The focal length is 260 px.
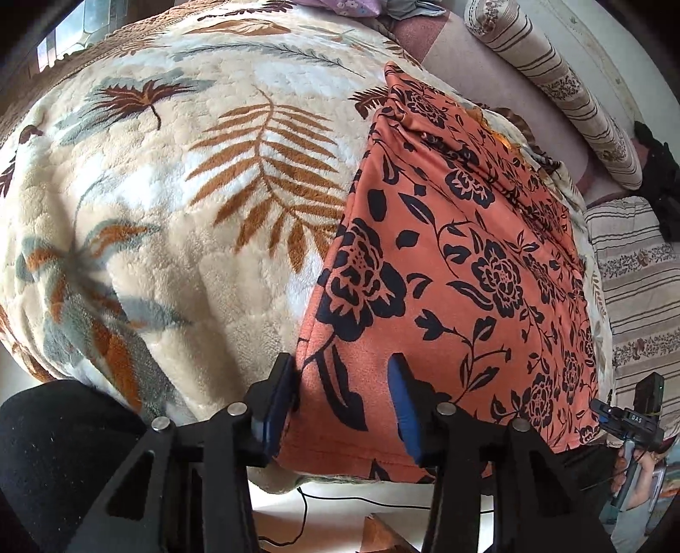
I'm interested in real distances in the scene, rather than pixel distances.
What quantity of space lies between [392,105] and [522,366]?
28.3 cm

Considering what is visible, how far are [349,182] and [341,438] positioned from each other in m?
0.159

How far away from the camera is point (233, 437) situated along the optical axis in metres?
0.063

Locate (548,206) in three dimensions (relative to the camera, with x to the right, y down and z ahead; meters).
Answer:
(0.390, -0.159, 0.349)

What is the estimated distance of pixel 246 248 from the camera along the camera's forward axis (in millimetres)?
125

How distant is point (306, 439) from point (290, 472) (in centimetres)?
2.9

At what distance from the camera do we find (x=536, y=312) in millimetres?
211

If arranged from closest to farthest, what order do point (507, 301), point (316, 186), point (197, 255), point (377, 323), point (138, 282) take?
1. point (138, 282)
2. point (197, 255)
3. point (377, 323)
4. point (316, 186)
5. point (507, 301)

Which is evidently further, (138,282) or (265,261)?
(265,261)

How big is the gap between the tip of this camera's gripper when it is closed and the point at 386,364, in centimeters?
2.5

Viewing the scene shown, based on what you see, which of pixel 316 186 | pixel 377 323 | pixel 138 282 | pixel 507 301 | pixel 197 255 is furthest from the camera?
pixel 507 301

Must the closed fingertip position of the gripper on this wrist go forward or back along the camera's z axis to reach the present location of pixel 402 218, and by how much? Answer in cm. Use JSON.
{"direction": "forward", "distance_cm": 4.3}

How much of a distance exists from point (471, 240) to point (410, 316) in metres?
0.097

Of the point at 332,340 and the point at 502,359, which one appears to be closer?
the point at 332,340

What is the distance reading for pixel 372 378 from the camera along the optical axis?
0.126 m

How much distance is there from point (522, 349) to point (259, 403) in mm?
217

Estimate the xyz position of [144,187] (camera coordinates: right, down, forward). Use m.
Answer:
(-0.111, -0.060, 0.109)

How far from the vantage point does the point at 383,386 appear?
0.127m

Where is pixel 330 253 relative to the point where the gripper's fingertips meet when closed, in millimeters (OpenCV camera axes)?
(-5, -56, 8)

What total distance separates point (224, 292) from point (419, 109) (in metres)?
0.296

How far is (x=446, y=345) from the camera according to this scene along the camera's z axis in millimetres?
151

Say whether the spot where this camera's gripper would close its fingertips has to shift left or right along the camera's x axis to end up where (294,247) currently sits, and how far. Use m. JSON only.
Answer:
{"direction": "left", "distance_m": 0.024}

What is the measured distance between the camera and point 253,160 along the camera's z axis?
14.0cm

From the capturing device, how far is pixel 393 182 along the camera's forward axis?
18.1 cm

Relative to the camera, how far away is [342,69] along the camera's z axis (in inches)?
9.82

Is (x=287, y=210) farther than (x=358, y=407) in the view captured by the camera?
Yes

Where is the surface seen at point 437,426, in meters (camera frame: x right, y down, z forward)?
(0.031, 0.042, 0.070)
